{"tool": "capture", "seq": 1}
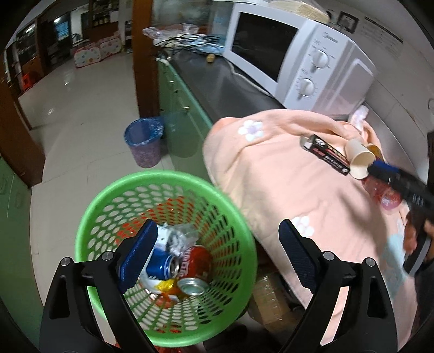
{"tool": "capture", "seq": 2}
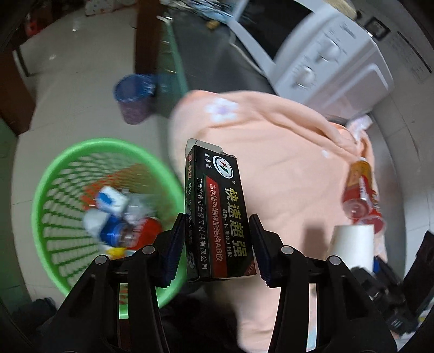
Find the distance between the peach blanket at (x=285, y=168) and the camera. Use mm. approximately 254 mm
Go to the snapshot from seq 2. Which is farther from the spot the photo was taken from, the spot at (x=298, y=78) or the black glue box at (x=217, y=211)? the spot at (x=298, y=78)
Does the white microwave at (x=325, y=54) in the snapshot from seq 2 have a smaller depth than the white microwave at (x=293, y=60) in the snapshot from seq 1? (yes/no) yes
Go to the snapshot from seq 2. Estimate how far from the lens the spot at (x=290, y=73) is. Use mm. approximately 260 mm
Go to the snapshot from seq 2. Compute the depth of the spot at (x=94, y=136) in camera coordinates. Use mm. approximately 864 mm
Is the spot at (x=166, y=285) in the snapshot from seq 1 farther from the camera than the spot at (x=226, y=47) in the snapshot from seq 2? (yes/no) no
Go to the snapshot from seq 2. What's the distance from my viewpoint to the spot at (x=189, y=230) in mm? approximately 100 mm
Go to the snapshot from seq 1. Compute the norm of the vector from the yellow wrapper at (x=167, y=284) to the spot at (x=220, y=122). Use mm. approximately 354 mm
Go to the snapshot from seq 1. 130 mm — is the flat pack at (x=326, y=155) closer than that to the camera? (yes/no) no
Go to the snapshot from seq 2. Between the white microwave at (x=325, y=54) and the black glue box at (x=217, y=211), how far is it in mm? approximately 292 mm
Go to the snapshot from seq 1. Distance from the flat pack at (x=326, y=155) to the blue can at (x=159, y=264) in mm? approximately 397 mm
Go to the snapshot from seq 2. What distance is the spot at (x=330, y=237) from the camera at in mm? approximately 248 mm
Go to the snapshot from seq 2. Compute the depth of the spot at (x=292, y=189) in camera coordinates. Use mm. approximately 246 mm
